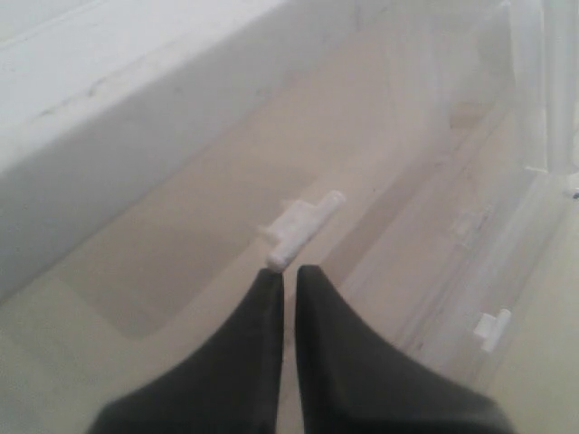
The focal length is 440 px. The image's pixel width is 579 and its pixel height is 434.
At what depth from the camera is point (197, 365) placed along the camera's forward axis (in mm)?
70

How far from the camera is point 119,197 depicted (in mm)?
81

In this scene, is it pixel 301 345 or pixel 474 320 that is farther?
pixel 474 320

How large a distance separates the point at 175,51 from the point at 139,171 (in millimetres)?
28

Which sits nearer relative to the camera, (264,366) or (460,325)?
(264,366)

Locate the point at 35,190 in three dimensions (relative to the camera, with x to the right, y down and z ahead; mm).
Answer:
(-40, -1, 72)

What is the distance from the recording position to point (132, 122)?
3.19 inches

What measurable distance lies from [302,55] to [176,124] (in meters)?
0.04

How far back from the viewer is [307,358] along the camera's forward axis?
0.08 metres

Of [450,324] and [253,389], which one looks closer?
[253,389]

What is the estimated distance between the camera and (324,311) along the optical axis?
0.292 feet

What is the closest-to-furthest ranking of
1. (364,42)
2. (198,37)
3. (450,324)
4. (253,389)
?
(253,389), (198,37), (364,42), (450,324)

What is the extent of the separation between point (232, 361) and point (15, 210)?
4.1 centimetres

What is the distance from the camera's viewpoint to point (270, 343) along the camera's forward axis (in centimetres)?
8.0

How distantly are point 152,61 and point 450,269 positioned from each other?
0.17 m

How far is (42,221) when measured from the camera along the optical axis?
0.07 meters

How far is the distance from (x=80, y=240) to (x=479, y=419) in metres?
0.07

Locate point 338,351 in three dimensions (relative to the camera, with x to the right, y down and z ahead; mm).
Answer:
(8, 25, 73)

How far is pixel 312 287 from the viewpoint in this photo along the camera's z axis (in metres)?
0.10

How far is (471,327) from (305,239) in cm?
16.1

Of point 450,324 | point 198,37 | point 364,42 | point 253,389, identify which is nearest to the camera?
point 253,389

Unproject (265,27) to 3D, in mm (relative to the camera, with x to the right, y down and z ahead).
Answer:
(-5, -38, 99)

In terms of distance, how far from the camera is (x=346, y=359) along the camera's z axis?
0.230 ft
